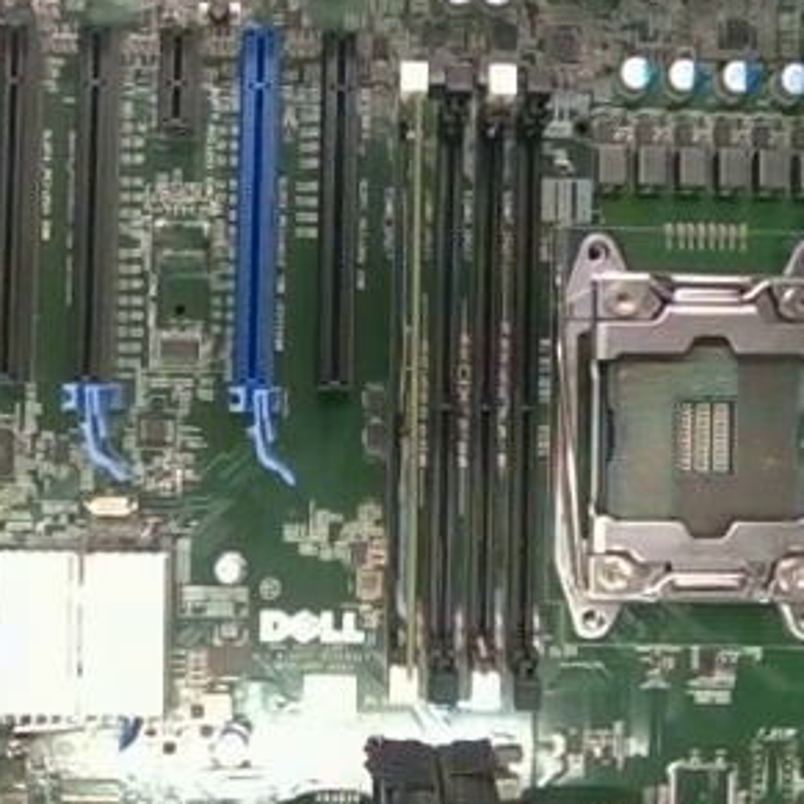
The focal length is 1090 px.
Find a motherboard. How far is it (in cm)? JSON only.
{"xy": [418, 305], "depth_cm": 27.8}
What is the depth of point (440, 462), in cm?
27.8
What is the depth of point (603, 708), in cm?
28.0
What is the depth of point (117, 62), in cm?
27.5
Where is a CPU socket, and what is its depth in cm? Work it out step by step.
Location: (711, 484)
Edges: (710, 599), (714, 276)
Apparent span = √((714 - 710)² + (599 - 276)²) = 323 px
Physical span ≈ 8.2 cm
Distance = focal length × physical span / apparent span = 1090 × 8.2 / 323 = 27.7 cm
